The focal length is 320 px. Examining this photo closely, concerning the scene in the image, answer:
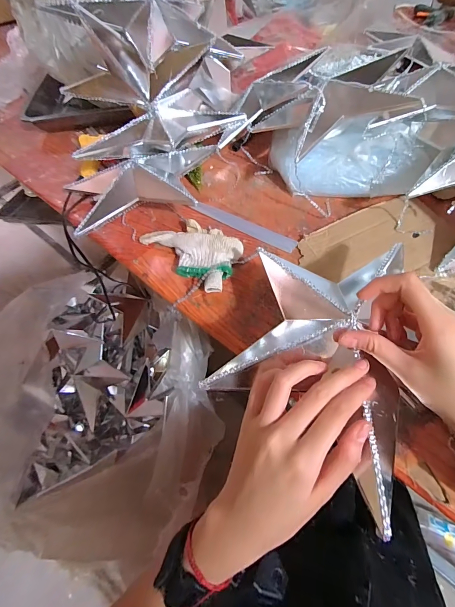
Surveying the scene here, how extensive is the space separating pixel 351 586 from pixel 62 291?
0.766 m

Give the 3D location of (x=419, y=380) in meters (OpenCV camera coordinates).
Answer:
(0.137, 0.052, 0.219)

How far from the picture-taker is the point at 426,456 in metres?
0.300

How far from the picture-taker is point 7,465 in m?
0.697

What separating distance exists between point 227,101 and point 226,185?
20.4 centimetres

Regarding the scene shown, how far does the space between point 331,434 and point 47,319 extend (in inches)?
29.49

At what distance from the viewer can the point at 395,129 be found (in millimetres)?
411

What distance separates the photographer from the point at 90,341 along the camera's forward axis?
817 millimetres

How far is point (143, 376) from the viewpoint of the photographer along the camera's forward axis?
850mm

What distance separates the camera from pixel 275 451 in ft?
0.721

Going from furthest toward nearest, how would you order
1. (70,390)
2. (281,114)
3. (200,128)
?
1. (70,390)
2. (281,114)
3. (200,128)

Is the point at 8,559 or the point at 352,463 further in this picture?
the point at 8,559

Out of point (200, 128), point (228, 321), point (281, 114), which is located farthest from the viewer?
point (281, 114)

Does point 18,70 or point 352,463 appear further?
point 18,70

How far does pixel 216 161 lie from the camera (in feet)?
1.865

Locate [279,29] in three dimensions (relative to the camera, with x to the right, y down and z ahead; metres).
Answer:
(0.134, -0.698, 0.701)

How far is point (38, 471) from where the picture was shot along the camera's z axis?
780 mm

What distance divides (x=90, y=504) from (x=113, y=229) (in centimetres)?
56.0

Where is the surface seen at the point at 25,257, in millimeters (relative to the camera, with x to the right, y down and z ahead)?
(-862, -224, 1465)

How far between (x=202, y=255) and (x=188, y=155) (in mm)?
205

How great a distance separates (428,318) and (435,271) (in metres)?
0.226

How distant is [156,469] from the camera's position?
2.453 ft

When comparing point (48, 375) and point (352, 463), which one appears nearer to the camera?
point (352, 463)
